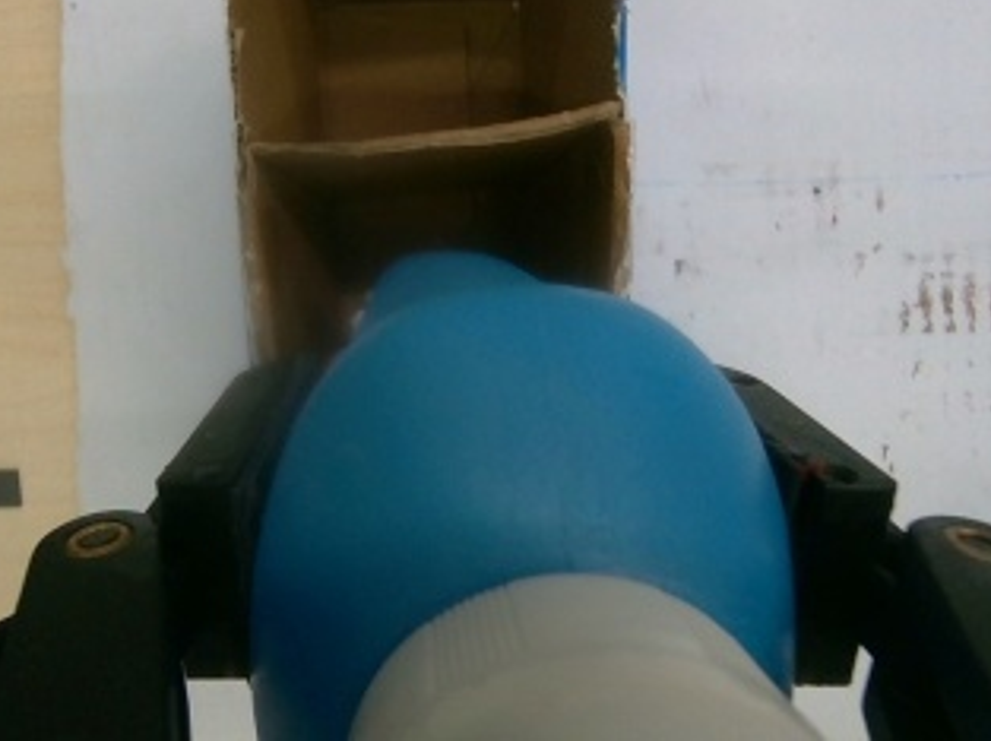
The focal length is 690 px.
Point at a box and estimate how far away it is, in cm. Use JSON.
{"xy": [397, 90], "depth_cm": 33.1}
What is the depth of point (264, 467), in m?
0.08
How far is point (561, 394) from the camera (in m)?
0.07
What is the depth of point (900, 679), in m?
0.07
